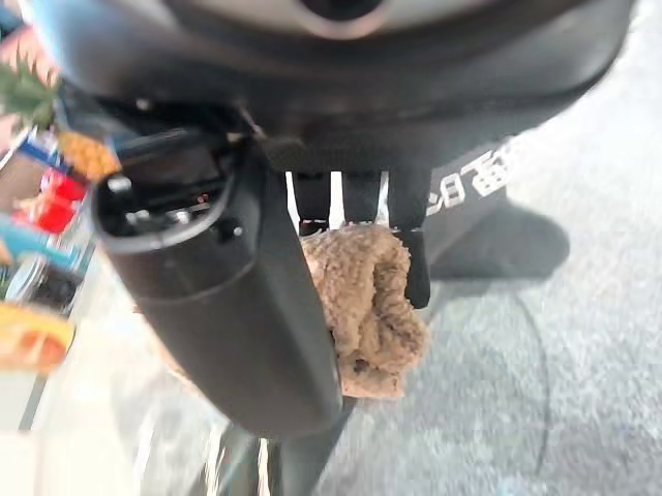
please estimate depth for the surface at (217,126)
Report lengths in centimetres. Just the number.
6.5
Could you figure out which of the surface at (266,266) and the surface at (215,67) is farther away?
surface at (266,266)
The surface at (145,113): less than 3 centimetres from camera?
No
